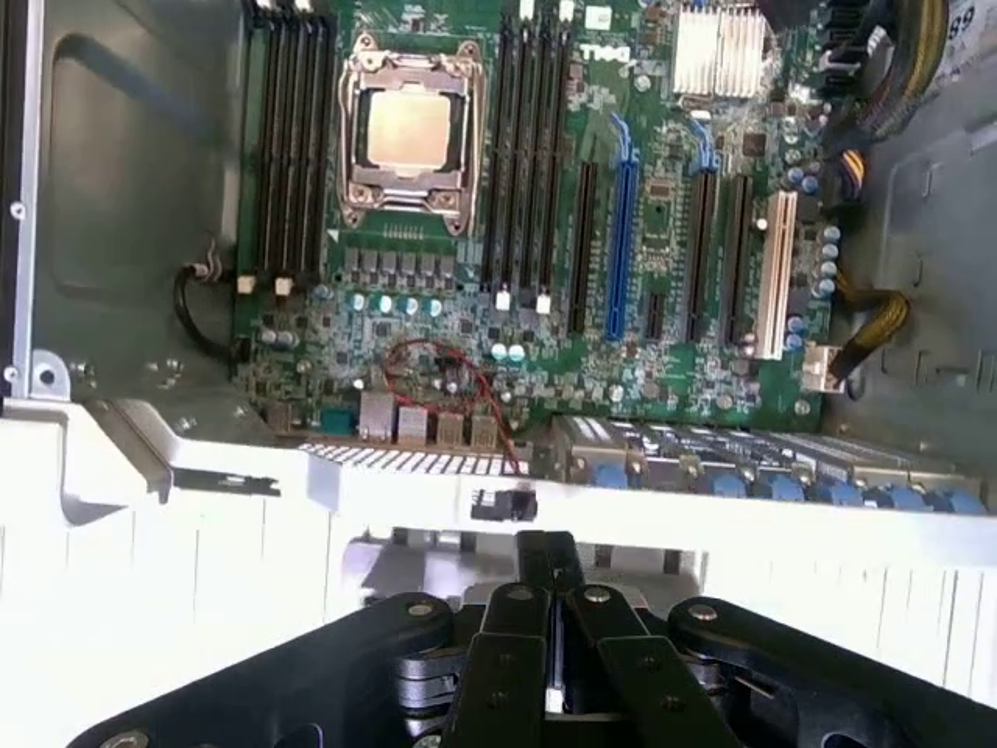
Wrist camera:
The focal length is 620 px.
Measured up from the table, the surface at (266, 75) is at 21 millimetres.
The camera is 351 millimetres above the table.
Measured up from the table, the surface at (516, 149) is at 22 millimetres.
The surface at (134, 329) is 102 millimetres above the table.
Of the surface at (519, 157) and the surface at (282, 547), the surface at (282, 547) is lower.
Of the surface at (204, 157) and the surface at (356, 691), the surface at (204, 157) is lower.
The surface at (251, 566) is 0 millimetres above the table.
